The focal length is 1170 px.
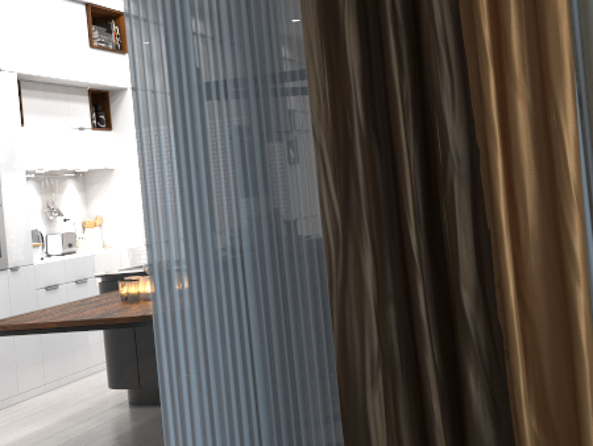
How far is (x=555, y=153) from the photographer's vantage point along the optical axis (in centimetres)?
271

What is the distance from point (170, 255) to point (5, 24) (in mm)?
5958

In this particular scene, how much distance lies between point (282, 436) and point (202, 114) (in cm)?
86

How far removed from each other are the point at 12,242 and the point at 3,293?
40 centimetres

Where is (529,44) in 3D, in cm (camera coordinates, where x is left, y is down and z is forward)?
(-55, -42, 277)

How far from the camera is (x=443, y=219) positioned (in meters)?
2.80

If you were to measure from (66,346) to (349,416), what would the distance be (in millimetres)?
6566

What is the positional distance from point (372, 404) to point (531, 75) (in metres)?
0.86

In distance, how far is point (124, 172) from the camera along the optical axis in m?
10.6

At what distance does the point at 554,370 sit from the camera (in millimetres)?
2770

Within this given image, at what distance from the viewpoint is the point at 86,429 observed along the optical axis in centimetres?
705

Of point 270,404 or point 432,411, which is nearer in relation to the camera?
point 432,411

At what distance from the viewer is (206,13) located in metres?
3.02

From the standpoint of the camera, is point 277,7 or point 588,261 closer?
point 588,261

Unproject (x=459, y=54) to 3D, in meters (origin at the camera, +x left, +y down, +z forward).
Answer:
(-0.39, -0.41, 2.81)

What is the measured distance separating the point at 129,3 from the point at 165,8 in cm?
10

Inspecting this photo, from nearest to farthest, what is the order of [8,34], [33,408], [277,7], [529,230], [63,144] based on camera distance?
[529,230]
[277,7]
[33,408]
[8,34]
[63,144]

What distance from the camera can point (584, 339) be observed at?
2.69m

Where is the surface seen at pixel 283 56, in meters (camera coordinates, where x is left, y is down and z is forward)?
(0.03, -0.43, 3.00)

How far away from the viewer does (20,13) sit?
876cm

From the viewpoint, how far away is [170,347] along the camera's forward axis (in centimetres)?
310

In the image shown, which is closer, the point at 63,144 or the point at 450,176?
the point at 450,176

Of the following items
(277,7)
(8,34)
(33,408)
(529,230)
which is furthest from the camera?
(8,34)
